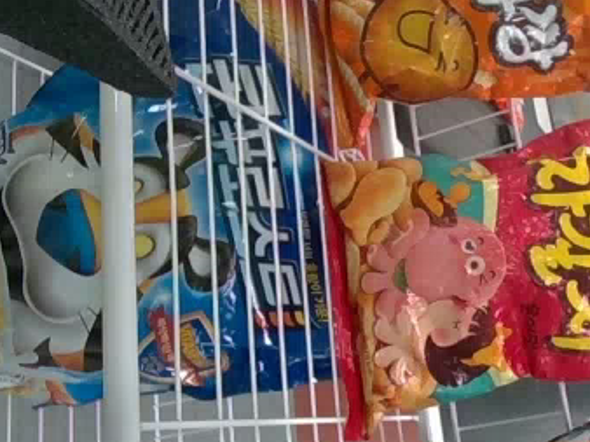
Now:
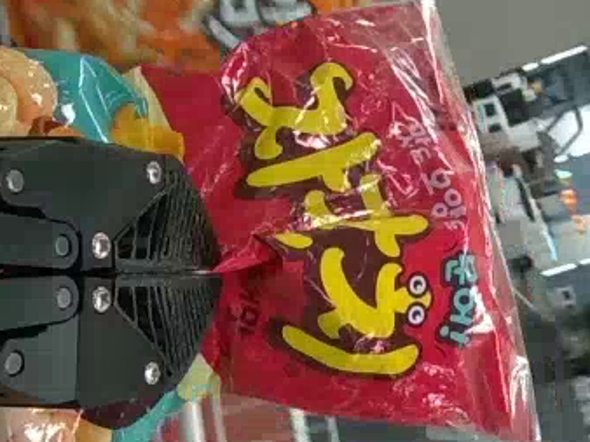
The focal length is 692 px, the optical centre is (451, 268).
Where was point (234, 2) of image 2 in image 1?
out of view
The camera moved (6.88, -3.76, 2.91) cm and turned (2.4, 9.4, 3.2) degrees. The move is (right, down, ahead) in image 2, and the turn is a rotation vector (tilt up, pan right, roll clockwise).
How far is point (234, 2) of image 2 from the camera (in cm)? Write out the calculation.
In image 1: out of view, so can't triangulate
Depth ≈ 40.9 cm
